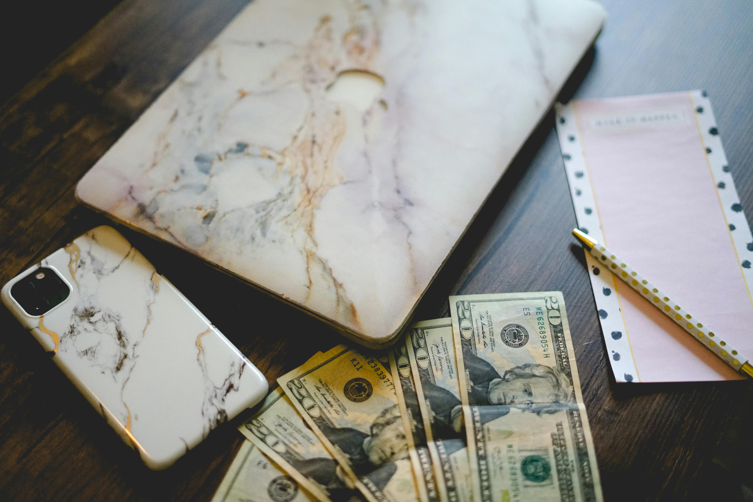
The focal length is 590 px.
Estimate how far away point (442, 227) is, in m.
0.334
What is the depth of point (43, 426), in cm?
32.3
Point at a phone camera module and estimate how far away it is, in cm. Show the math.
Position in the image: (40, 291)
Edges: (13, 297), (67, 284)
Size in the image = √((67 - 13)² + (297 - 284)²) = 56 px
True size ≈ 3.2 cm
Distance = focal length × true size / size in the image = 590 × 3.2 / 56 = 33.7 cm
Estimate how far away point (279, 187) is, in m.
0.351
